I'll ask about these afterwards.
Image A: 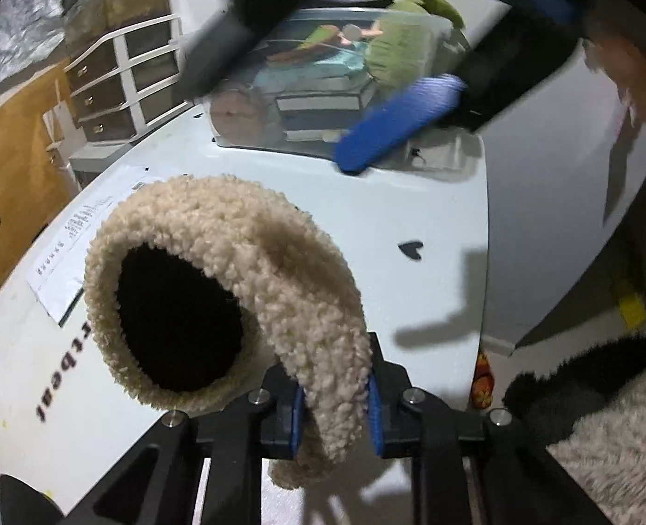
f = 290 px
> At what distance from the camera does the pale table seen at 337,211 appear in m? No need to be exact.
0.31 m.
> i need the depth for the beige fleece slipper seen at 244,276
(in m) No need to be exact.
0.07 m.
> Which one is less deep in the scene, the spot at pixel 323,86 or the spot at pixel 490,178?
The spot at pixel 323,86.
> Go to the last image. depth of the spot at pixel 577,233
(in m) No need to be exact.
0.47 m.
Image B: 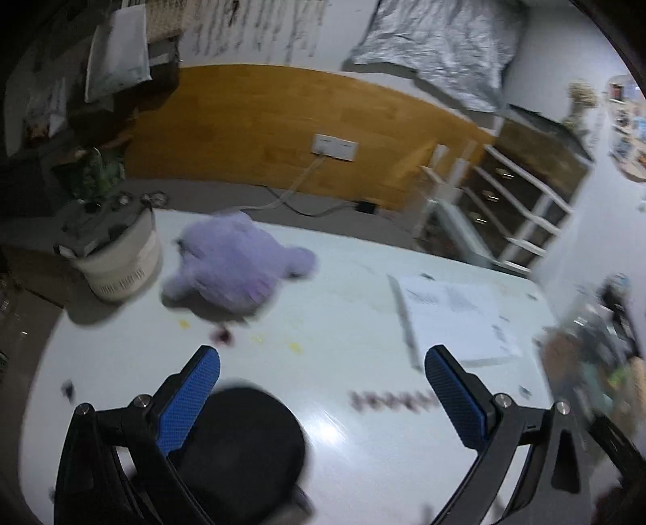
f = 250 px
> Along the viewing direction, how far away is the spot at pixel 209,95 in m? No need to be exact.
0.71 m.
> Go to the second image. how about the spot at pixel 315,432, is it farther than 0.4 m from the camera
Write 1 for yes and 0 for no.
0
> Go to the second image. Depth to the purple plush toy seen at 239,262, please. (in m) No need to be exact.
0.28 m.
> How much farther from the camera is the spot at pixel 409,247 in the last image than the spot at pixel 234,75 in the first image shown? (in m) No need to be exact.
0.60 m.
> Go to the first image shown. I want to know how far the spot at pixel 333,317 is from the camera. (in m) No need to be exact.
0.08 m.
